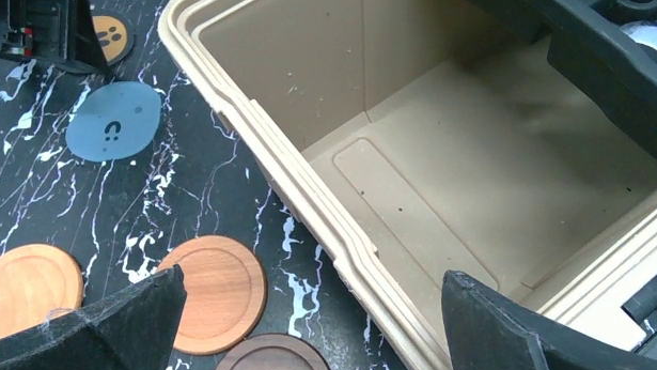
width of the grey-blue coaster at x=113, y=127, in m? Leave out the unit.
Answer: 0.083
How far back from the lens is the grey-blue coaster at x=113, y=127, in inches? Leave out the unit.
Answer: 16.3
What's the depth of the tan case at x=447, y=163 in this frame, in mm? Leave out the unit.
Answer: 375
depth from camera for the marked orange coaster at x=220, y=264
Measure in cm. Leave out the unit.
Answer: 35.2
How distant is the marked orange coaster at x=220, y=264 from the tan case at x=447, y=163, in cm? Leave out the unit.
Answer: 19.6
